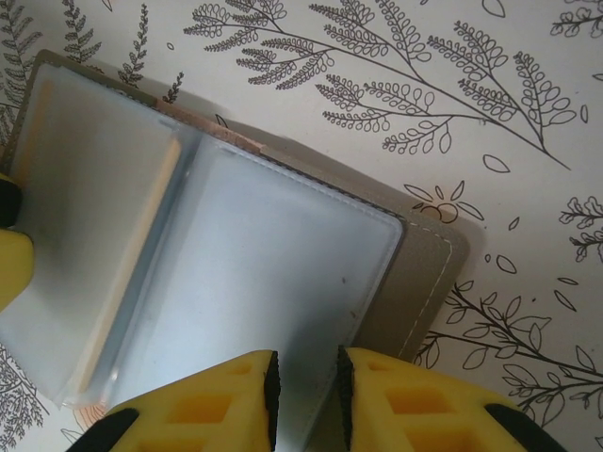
Looking through the camera, pixel (228, 348) is about 10.4 cm away.
Measured from the camera, pixel (195, 206) sits behind pixel (578, 210) by 2.5 cm.
Of pixel (173, 29) and pixel (503, 326), the more distant from the viewpoint is pixel (173, 29).
Measured from the camera, pixel (73, 184) sits behind pixel (357, 294) by 2.6 cm.
